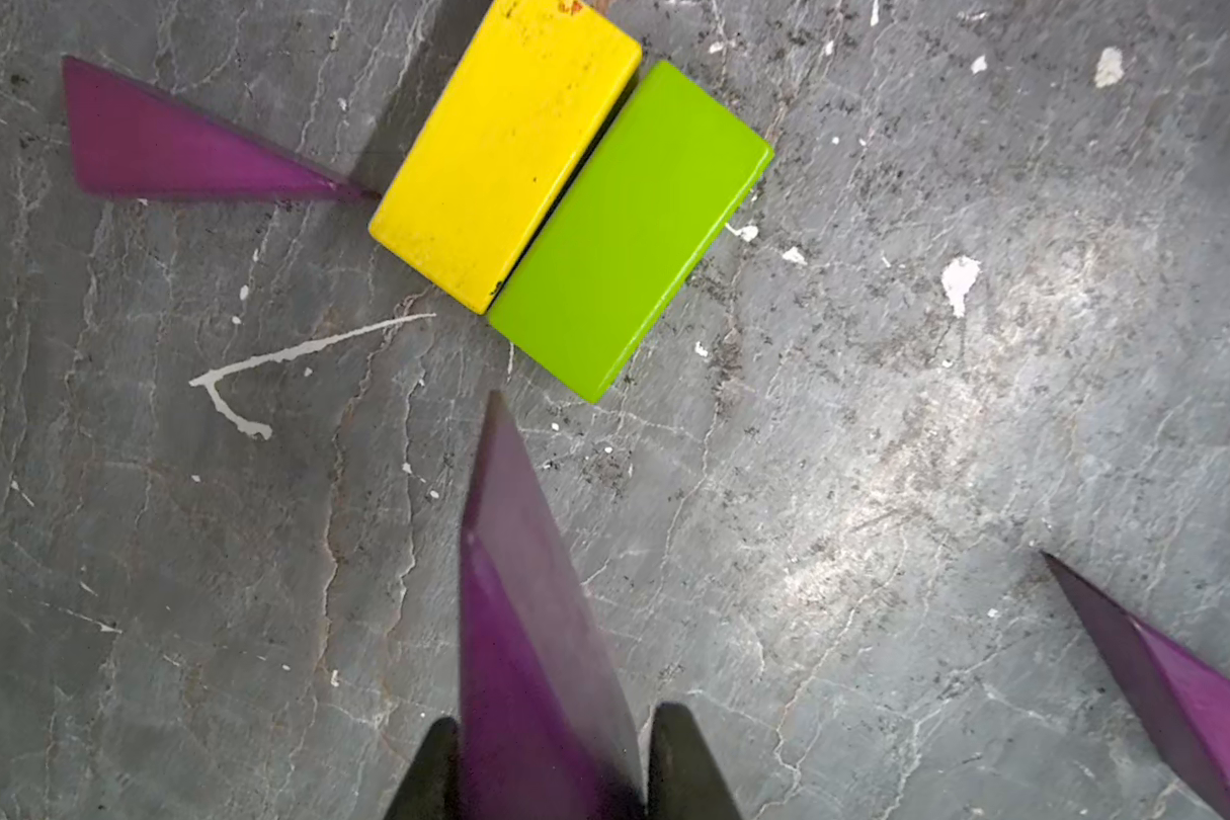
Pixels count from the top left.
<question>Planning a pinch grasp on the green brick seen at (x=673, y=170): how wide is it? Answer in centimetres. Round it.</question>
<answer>3</answer>
